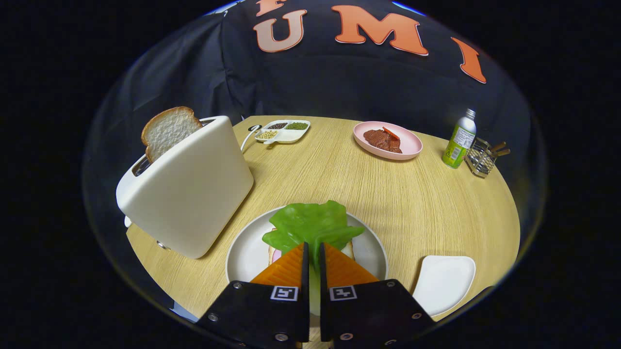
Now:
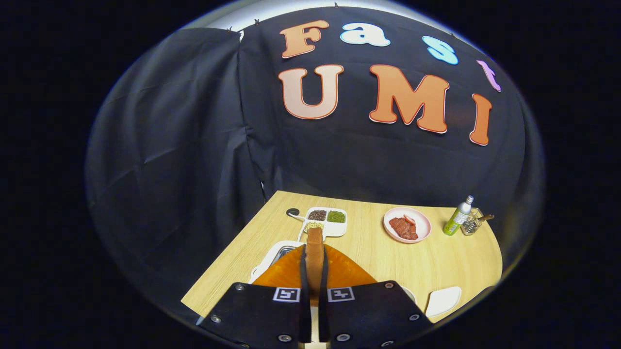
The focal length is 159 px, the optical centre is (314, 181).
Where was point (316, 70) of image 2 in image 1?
[283, 16]
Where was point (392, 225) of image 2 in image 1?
[366, 136]
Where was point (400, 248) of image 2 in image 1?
[373, 163]
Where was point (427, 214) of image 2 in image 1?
[419, 135]
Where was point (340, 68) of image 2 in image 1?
[304, 11]
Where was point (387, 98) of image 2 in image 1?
[351, 25]
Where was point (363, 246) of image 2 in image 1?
[318, 153]
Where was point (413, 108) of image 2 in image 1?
[382, 33]
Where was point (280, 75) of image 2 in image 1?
[254, 27]
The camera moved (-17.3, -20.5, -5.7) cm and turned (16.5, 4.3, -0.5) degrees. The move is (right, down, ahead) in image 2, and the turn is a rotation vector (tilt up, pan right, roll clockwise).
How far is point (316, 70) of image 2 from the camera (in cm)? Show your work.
Match in image 1: (283, 16)
Lens distortion: too large to triangulate
Estimated depth ~ 55.5 cm
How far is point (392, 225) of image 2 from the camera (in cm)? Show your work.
Match in image 1: (366, 136)
Lens distortion: too large to triangulate
Estimated depth ~ 52.1 cm
